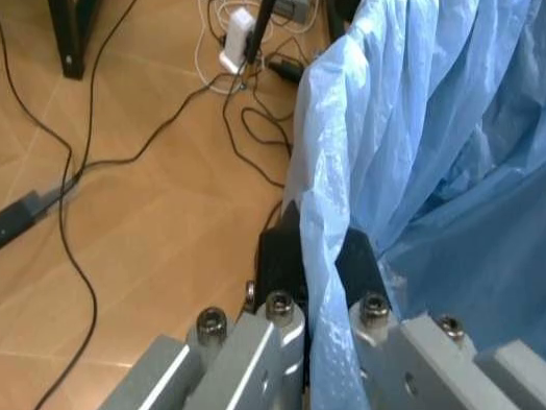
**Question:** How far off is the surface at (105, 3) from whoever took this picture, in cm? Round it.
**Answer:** 126 centimetres or so.

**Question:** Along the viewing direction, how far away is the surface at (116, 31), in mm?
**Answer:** 1213 millimetres or so.

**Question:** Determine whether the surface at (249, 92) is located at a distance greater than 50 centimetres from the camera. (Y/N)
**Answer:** Y

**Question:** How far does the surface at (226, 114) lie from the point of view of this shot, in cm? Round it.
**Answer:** I'd say 118 centimetres.

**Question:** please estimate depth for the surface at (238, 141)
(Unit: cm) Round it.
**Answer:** 115 centimetres.

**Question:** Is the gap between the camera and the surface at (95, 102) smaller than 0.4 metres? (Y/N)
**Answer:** N

